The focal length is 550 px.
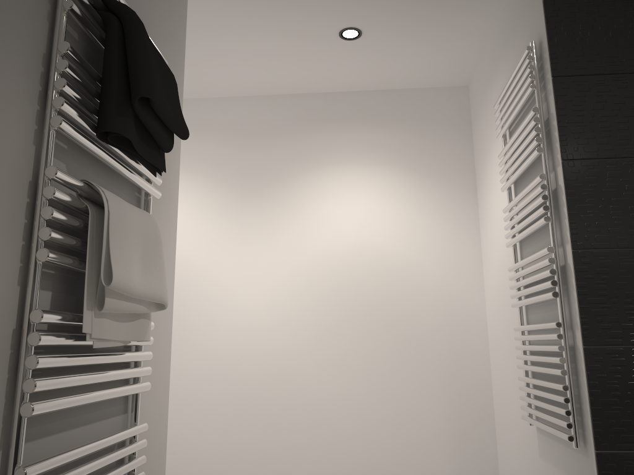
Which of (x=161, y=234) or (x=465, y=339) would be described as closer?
(x=161, y=234)

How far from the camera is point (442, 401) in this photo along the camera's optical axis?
8.81ft

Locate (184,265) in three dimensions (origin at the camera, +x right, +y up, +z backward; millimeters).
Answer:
(-712, -244, -2940)

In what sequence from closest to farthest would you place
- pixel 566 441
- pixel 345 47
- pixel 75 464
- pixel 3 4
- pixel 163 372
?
pixel 3 4 → pixel 75 464 → pixel 163 372 → pixel 566 441 → pixel 345 47

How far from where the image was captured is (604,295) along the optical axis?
1.59 meters

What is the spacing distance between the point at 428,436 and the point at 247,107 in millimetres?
1982

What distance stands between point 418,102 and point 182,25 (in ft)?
5.36

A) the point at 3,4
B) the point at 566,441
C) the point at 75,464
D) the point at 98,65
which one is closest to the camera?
the point at 3,4

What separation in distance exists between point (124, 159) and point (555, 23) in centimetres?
143

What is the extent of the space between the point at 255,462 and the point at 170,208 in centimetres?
166

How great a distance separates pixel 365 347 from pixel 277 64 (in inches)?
59.2

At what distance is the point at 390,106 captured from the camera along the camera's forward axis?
10.00 ft

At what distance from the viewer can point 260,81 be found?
2967mm

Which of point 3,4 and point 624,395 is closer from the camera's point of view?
point 3,4

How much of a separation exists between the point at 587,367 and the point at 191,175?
220 cm

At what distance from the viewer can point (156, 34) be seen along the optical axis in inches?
59.2

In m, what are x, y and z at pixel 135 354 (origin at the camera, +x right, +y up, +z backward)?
(-0.40, -0.30, -1.20)

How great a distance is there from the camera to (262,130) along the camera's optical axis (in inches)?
121

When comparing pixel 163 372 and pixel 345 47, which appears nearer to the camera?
pixel 163 372

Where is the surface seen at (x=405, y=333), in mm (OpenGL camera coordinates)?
(448, -577, -2768)

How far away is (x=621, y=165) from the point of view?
167 centimetres

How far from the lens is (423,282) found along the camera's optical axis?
2.82 m

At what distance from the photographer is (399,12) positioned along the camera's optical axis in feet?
7.74
